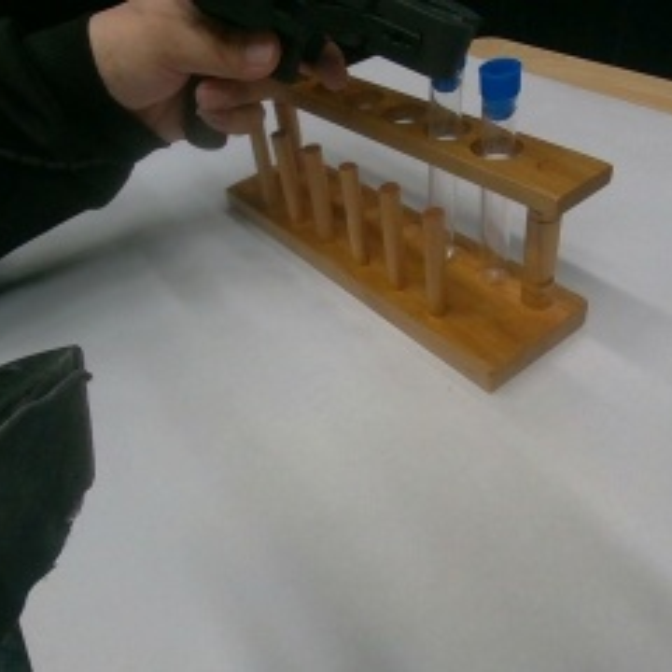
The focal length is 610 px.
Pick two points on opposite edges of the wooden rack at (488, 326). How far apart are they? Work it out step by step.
Actual size: about 20.3 cm
Edges: (285, 94), (583, 303)
Size in pixels = sqrt((583 - 285)^2 + (303 - 94)^2) = 364 px
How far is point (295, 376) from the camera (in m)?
0.298
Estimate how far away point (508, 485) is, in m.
0.239
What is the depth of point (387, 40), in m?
0.250
